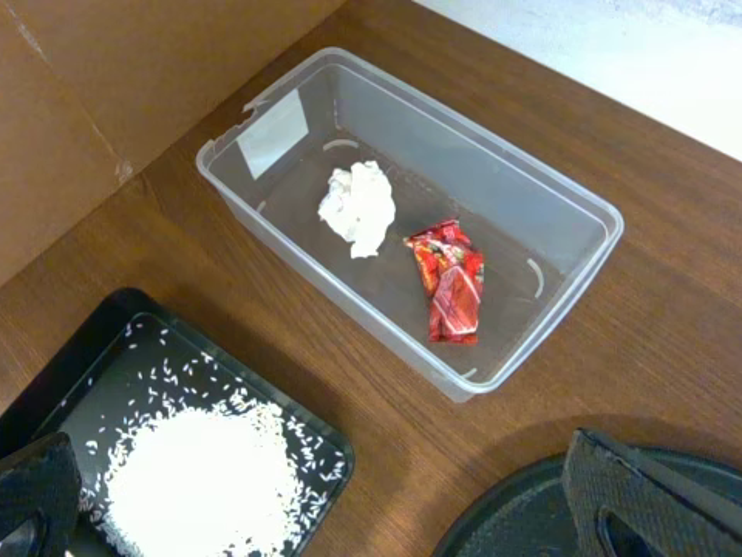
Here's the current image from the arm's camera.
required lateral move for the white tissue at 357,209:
right
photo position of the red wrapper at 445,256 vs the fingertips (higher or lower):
higher
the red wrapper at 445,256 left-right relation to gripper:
right
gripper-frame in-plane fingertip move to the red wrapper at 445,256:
104 millimeters right / 104 millimeters down
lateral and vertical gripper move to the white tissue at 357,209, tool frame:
29 millimeters right / 80 millimeters down
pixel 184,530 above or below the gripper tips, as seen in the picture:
below
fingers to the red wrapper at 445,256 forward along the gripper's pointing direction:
336 millimeters
